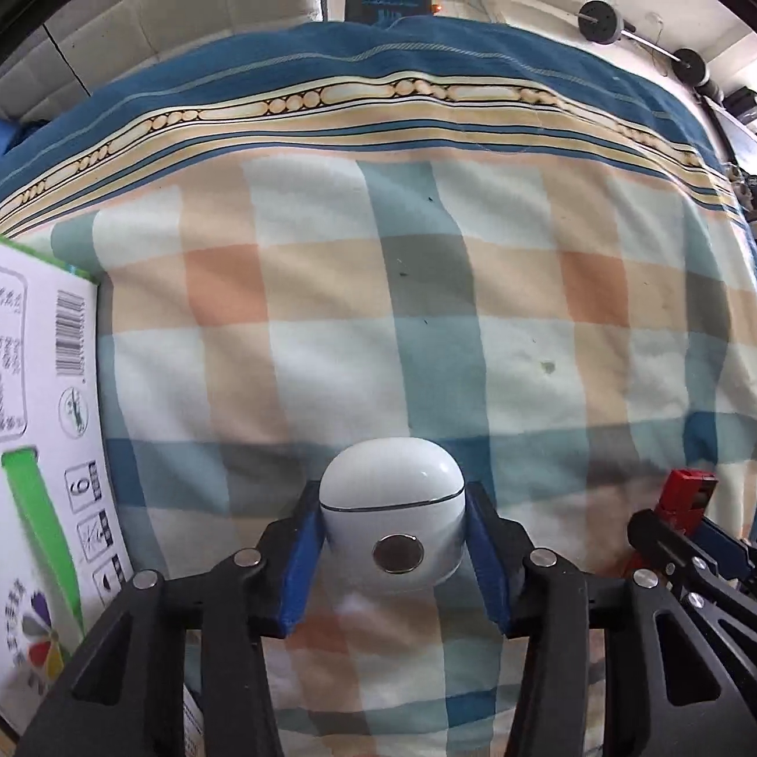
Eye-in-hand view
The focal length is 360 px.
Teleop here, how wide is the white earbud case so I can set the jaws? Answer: 4.1 centimetres.
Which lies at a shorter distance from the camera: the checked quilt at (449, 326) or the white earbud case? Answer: The white earbud case.
